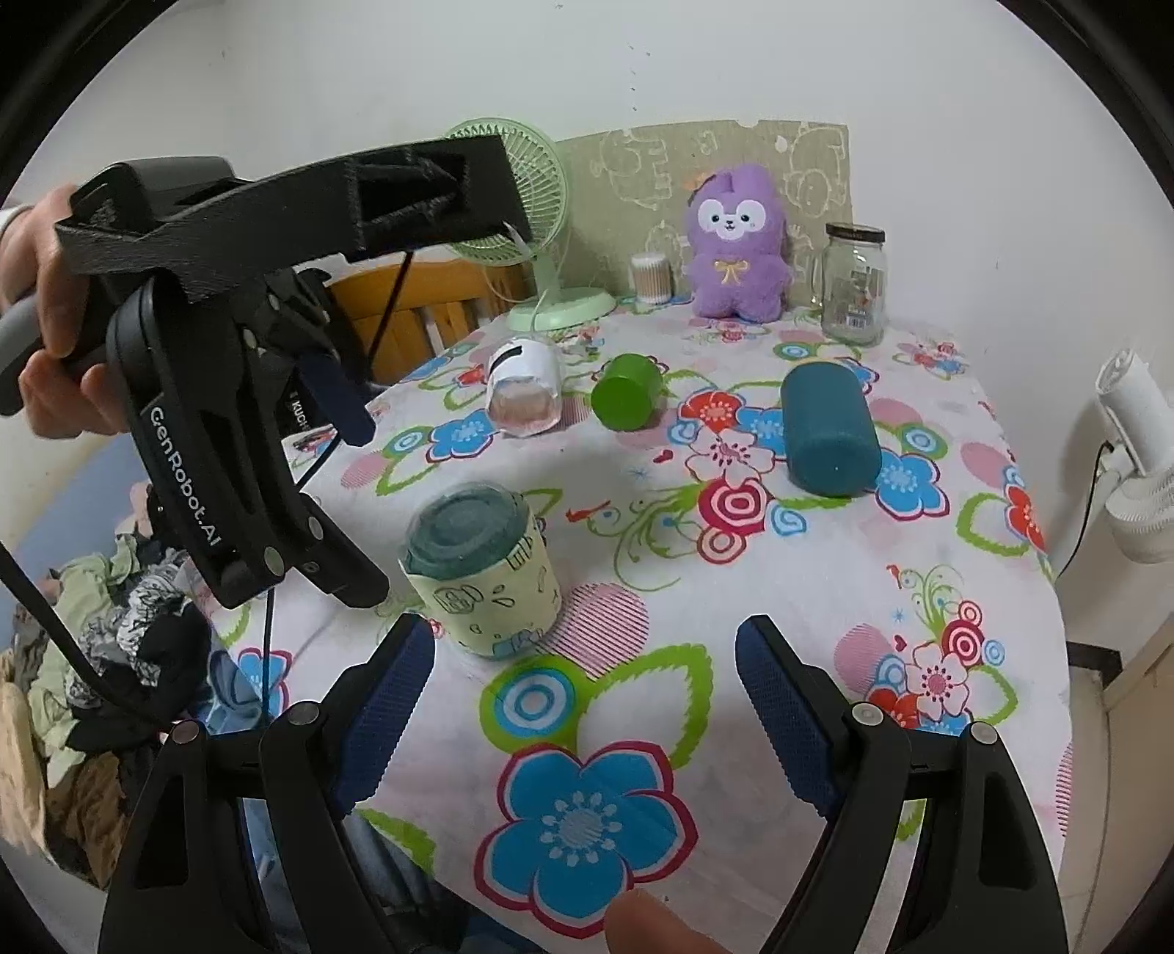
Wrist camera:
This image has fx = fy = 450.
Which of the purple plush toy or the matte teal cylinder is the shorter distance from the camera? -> The matte teal cylinder
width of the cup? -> 6.1 cm
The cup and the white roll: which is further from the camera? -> The white roll
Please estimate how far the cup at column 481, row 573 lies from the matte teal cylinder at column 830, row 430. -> 20.7 cm
